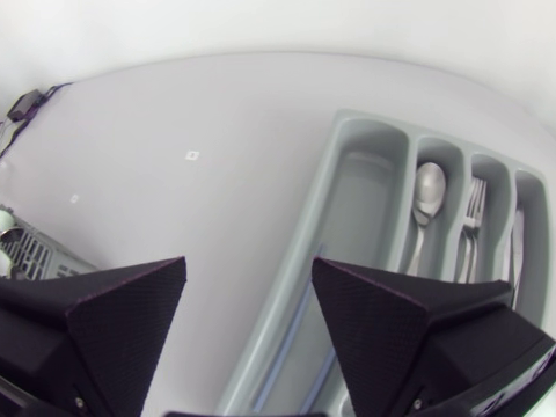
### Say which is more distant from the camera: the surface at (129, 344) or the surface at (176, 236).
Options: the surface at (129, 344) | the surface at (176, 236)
the surface at (176, 236)

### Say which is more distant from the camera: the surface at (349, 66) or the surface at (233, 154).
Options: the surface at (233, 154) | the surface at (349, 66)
the surface at (349, 66)

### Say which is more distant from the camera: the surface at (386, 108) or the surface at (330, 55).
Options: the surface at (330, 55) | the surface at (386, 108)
the surface at (330, 55)

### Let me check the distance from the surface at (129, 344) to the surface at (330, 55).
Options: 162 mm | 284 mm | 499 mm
499 mm

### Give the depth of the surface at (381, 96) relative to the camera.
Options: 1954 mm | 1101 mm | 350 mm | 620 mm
350 mm

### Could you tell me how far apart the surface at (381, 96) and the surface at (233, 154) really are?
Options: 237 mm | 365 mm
237 mm

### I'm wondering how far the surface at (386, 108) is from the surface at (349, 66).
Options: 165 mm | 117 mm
117 mm

